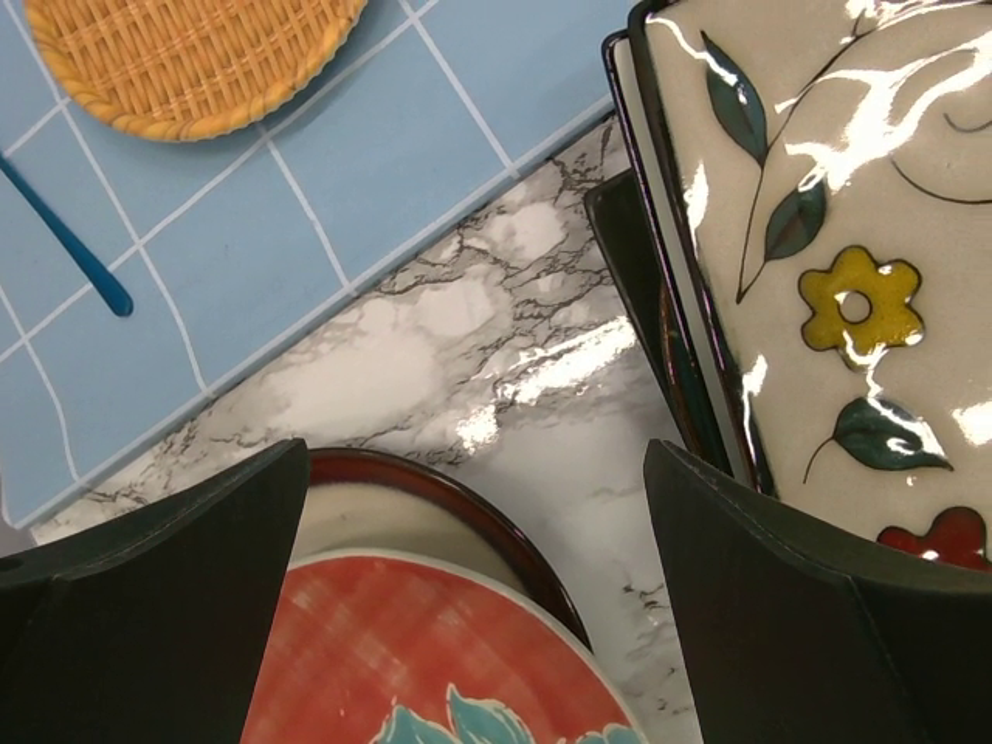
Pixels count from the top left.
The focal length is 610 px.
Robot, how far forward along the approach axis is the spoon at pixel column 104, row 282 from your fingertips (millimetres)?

Approx. 140 millimetres.

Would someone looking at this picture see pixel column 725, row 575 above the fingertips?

No.

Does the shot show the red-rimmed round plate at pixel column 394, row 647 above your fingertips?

No.

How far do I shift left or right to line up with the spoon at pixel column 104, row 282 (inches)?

7.2 inches to the left or so.

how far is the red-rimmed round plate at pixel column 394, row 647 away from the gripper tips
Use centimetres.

About 12.1 centimetres straight-line.

